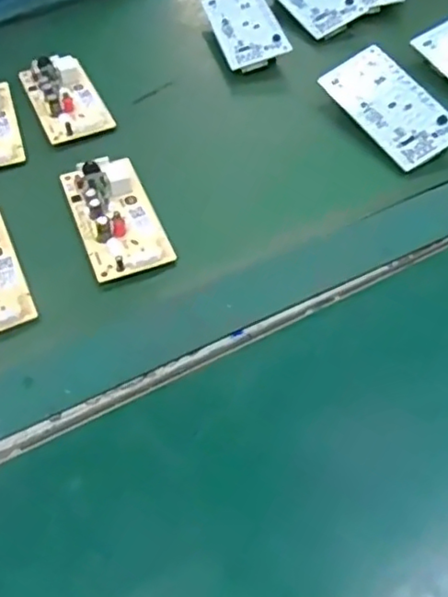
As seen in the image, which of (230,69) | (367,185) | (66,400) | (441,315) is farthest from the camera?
(230,69)

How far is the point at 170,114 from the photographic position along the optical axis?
516 millimetres

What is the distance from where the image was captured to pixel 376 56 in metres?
0.506

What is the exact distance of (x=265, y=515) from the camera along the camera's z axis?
330 mm

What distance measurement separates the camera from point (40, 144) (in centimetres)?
49.0

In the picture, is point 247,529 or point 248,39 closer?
point 247,529

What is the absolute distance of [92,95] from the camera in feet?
1.726

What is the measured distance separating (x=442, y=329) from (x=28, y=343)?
0.257 metres

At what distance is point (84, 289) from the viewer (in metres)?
0.406

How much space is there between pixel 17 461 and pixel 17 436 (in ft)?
0.044

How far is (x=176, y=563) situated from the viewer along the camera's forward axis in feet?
1.051

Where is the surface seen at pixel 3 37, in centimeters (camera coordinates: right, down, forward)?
(-21.6, -25.6, 58.8)

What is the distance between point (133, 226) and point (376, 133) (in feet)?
0.662

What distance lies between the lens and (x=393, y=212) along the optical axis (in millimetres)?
445

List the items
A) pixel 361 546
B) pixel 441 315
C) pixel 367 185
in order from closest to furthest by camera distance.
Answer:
1. pixel 361 546
2. pixel 441 315
3. pixel 367 185

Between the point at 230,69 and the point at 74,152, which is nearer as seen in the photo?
the point at 74,152

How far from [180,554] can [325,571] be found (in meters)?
0.073

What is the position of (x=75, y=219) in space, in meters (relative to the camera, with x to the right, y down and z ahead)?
(-0.107, -0.057, 0.439)

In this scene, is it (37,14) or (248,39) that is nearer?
(248,39)

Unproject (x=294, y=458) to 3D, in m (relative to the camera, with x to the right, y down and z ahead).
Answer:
(0.039, 0.088, 0.345)

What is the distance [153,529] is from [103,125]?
32.5cm

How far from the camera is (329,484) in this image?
0.338 meters

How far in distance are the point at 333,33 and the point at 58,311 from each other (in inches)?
14.51
